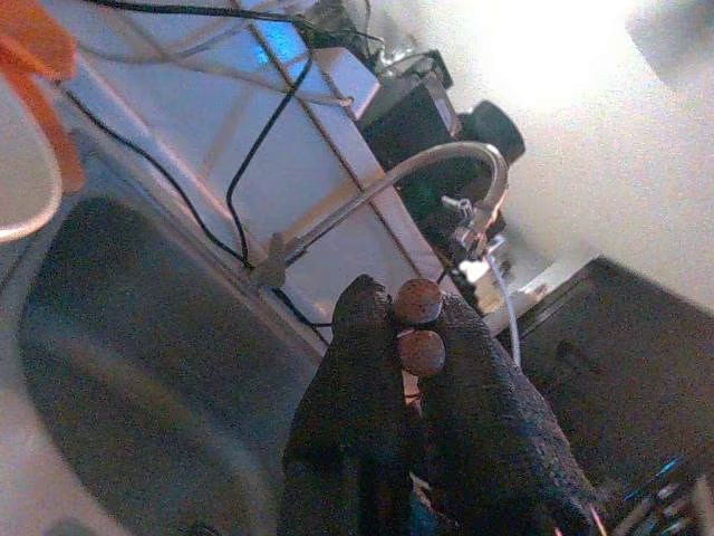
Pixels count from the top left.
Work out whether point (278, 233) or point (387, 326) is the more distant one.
point (278, 233)

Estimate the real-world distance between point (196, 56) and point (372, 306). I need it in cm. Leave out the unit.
47.6

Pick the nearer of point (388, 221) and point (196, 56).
point (196, 56)

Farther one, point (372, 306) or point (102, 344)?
point (102, 344)

